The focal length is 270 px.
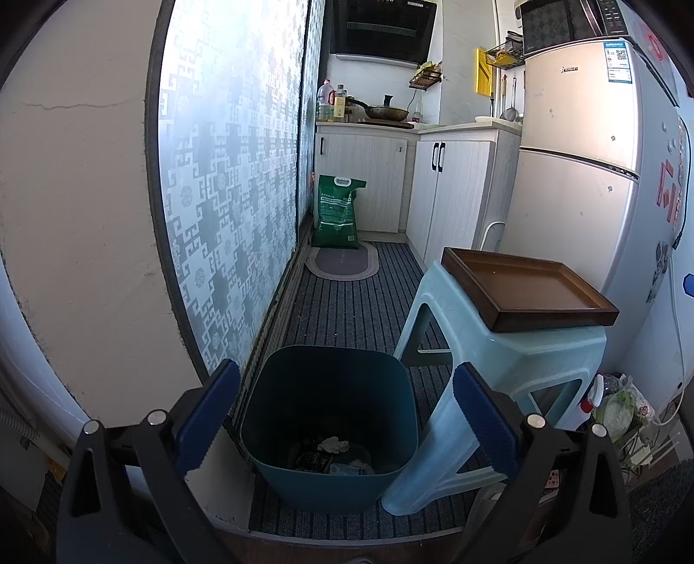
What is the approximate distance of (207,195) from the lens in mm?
334

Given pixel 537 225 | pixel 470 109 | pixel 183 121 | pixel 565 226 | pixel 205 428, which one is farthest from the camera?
pixel 470 109

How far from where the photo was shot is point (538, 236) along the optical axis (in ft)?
1.707

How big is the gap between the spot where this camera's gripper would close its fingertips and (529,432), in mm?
93

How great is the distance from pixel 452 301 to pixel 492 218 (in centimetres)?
52.7

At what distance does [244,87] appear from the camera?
37.4cm

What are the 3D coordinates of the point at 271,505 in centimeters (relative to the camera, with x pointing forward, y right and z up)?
(38.6, -14.7, -43.7)

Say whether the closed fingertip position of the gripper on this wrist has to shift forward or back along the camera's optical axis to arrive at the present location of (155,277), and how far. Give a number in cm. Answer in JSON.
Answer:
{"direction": "forward", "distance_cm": 5.3}

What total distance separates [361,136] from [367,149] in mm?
92

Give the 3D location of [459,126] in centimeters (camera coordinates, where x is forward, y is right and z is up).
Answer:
(77.7, 41.7, 58.6)

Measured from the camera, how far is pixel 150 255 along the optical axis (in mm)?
175

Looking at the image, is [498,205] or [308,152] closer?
[498,205]

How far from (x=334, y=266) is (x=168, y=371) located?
114.9 cm

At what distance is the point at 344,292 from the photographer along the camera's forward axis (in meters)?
1.124

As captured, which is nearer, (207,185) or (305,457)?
(207,185)

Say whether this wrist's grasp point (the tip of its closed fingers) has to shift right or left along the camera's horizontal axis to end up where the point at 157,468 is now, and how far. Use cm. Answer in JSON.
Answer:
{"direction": "left", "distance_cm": 4.8}

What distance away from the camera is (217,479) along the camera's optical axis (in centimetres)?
26.3

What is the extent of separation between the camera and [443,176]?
3.251ft

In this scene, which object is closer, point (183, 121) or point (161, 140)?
point (161, 140)

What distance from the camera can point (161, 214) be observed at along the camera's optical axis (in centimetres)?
22.3

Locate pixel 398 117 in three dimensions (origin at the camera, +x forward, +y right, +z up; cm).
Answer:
(147.7, 35.2, 111.7)

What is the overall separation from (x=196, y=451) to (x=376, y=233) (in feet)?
5.429

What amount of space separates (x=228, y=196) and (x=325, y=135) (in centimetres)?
117.9

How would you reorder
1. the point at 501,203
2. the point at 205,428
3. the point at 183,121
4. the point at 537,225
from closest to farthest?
the point at 205,428
the point at 183,121
the point at 537,225
the point at 501,203

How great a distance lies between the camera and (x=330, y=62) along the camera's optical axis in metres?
1.455

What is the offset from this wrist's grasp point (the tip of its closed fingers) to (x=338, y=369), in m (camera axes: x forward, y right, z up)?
(0.317, -0.011, -0.108)

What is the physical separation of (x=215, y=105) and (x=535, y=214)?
71.2cm
